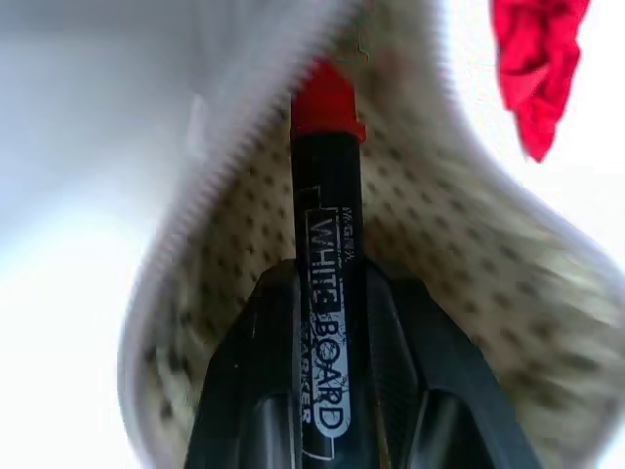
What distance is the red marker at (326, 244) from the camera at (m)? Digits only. 0.088
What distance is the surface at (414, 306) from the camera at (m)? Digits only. 0.070
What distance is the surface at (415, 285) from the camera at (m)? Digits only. 0.075
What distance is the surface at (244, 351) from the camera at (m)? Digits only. 0.065
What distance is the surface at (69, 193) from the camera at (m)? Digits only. 0.128
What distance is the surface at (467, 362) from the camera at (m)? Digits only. 0.061
